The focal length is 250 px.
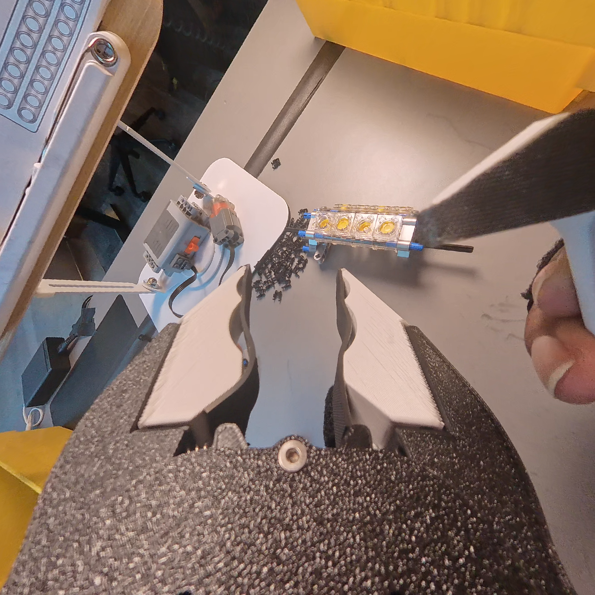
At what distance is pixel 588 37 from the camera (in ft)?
0.39

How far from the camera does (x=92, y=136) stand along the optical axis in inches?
5.88

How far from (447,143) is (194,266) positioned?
276 millimetres

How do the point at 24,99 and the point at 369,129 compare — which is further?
the point at 369,129

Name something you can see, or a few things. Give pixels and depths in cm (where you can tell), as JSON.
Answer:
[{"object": "grey table", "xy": [402, 129], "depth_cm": 21.8}, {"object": "clear block assembly", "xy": [357, 225]}, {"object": "yellow bin", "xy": [451, 38], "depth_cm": 17.0}, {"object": "grey battery box", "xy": [167, 235], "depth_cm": 28.1}, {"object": "white base plate", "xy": [254, 206], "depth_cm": 28.1}, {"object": "small motor", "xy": [225, 222], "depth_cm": 26.5}]

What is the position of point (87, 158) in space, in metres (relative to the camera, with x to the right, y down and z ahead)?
(-0.131, -0.087, 0.156)

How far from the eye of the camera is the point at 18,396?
6.967 ft

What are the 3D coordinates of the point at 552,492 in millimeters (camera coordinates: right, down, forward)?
(143, 109, 140)

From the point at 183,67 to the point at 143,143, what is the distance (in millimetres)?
1830

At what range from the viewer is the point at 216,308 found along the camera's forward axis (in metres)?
0.10

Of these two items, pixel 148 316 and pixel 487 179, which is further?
pixel 148 316

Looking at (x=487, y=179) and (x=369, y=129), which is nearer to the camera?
(x=487, y=179)

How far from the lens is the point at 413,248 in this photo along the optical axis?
0.17 metres

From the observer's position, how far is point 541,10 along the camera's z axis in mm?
123

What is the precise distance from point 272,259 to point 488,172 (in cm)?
22.8

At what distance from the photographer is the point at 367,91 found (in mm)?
241

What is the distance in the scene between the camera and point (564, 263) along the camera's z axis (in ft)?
0.23

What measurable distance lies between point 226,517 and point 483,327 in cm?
18.6
